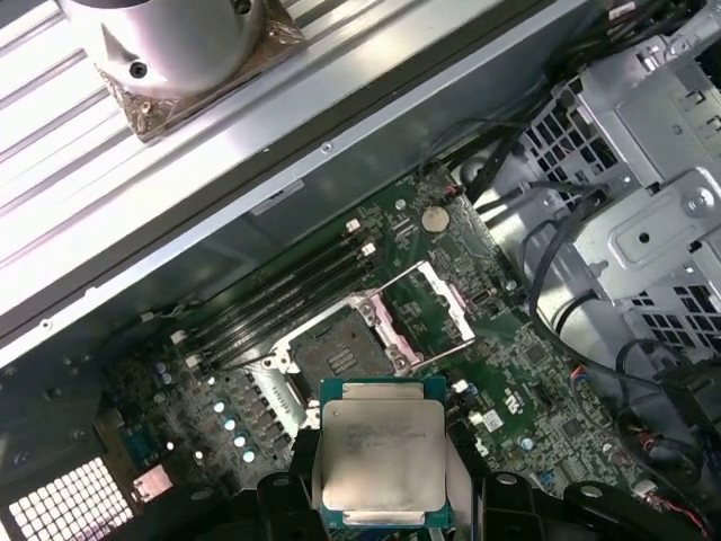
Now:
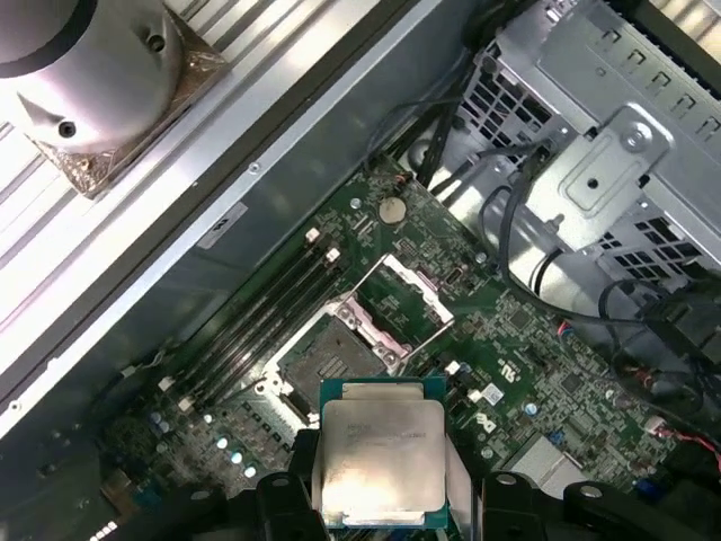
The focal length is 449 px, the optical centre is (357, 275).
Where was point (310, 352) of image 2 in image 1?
[324, 338]
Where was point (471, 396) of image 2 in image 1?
[472, 417]
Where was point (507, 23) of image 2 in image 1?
[593, 61]
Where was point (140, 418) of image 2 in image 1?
[145, 364]
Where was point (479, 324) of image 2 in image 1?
[495, 349]
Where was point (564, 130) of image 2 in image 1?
[627, 179]
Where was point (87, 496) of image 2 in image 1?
[82, 428]
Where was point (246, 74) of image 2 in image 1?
[318, 56]
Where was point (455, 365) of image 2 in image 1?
[463, 384]
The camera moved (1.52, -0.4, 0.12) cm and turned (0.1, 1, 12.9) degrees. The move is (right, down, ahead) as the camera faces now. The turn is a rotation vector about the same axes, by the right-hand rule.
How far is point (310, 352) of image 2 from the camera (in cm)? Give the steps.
Same point in image 1: (324, 338)
Lens distortion: small
Without the rotation = (324, 338) rotated by (-0.1, -1, -12.9) degrees = (331, 346)
Parallax in x = 331 - 310 = 21 px
Pixels from centre = 331 - 357 = -26 px
Depth = (focal length × move right - pixels from centre × move ahead) / parallax = (449 × 1.52 - (-26) × 0.12) / 21 = (682.48 - (-3.12)) / 21 = 685.6 / 21 = 32.6 cm
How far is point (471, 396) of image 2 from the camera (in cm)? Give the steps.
Same point in image 1: (472, 417)
Lens distortion: small
Without the rotation = (472, 417) rotated by (-0.1, -1, -12.9) degrees = (493, 389)
Parallax in x = 493 - 471 = 22 px
Pixels from centre = 493 - 357 = 136 px
Depth = (focal length × move right - pixels from centre × move ahead) / parallax = (449 × 1.52 - 136 × 0.12) / 22 = (682.48 - 16.32) / 22 = 666.16 / 22 = 30.3 cm
